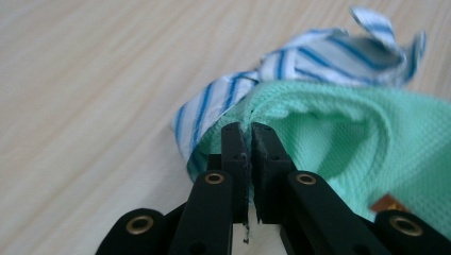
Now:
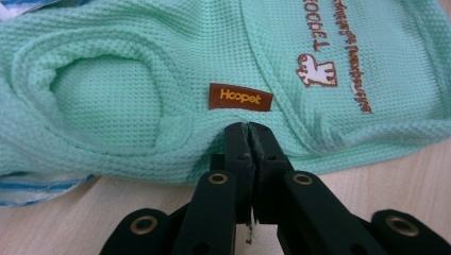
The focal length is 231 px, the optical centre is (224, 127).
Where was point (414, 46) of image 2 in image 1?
out of view
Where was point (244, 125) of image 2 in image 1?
moved
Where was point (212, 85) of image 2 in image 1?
moved
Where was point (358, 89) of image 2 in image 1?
out of view
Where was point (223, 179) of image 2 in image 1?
on the gripper
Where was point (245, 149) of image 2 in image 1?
on the gripper
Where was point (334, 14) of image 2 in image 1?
out of view
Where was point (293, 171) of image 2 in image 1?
on the gripper
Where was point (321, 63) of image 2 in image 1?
out of view
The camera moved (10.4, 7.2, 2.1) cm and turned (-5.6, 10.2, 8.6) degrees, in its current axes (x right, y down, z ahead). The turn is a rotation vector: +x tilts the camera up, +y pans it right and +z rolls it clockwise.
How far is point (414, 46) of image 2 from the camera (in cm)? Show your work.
Same point in image 1: out of view, so can't triangulate
Estimated depth: about 13.0 cm
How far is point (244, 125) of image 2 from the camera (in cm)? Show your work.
Same point in image 1: it moved, so can't triangulate
Estimated depth: about 9.8 cm
